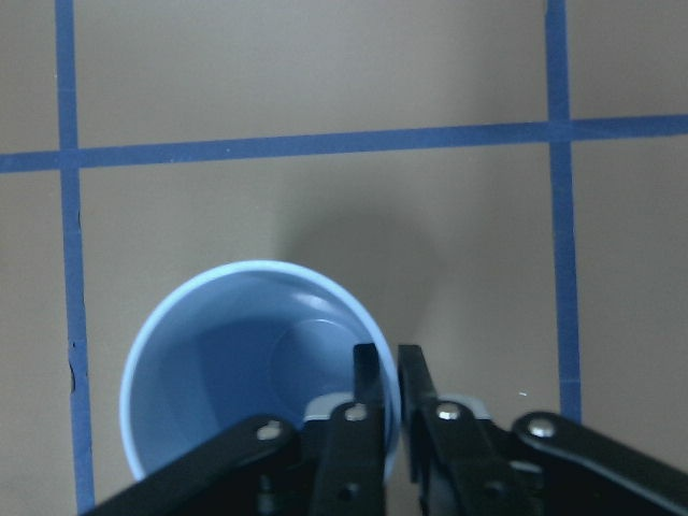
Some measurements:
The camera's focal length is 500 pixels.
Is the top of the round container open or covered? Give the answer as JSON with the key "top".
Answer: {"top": "open"}
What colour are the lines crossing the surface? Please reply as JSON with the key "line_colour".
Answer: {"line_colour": "blue"}
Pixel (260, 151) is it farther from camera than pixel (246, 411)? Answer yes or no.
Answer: Yes
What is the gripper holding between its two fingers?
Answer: The rim of the cup
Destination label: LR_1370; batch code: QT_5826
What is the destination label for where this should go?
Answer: The destination label is LR_1370.
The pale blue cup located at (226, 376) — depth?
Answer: 19.3 cm
